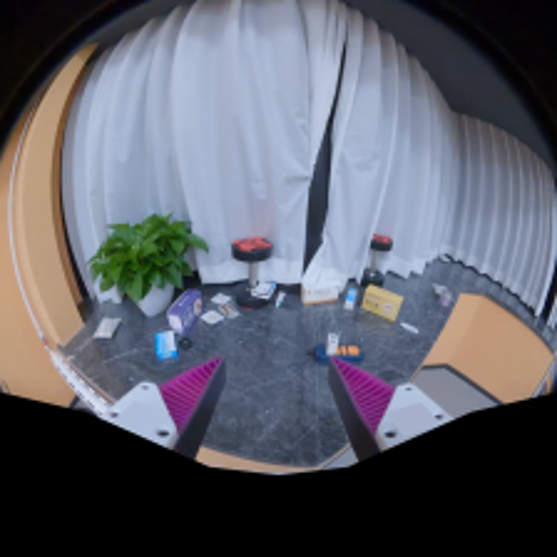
- What distance separates the spot located at 349,297 from the surface at 458,329?
- ~136.7cm
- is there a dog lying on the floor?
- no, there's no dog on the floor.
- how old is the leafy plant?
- can't tell from the photo
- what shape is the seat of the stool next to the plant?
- round
